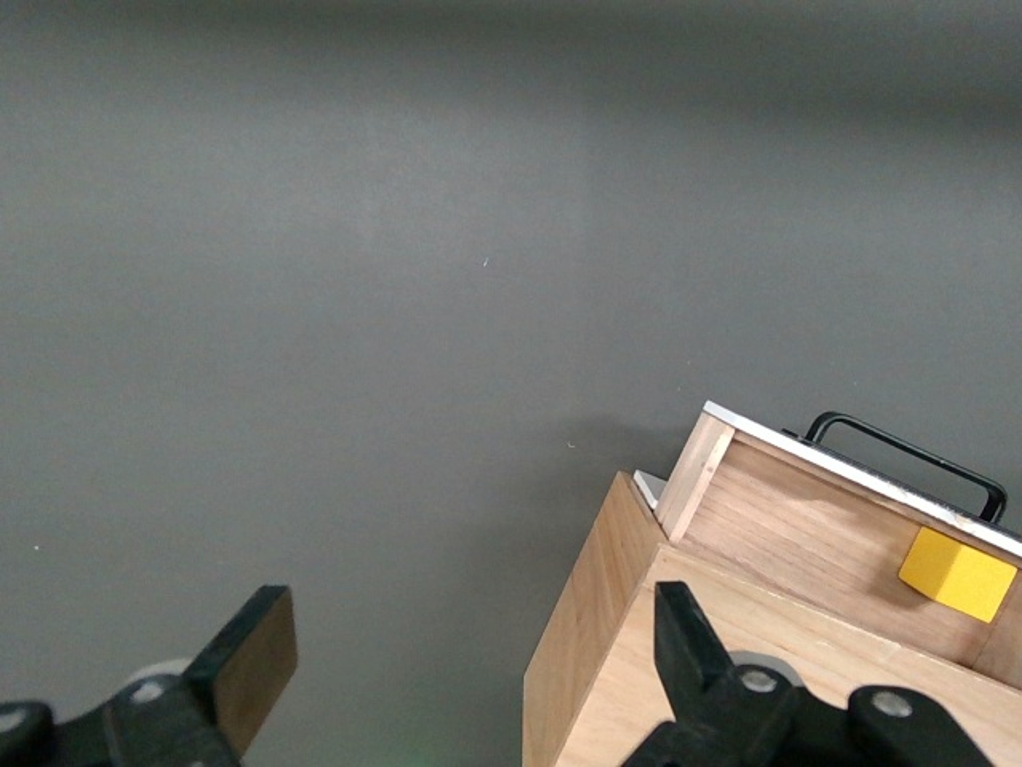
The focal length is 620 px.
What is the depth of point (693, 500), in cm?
46.6
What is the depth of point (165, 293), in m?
0.631
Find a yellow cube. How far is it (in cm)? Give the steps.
Pixel: (960, 576)
Opposite edges: (944, 602), (968, 547)
Apparent size = sqrt((968 - 944)^2 + (602 - 547)^2) = 60 px
Actual size ≈ 4.7 cm
Depth = focal length * actual size / apparent size = 620 * 4.7 / 60 = 48.6 cm
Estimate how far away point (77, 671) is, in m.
0.697
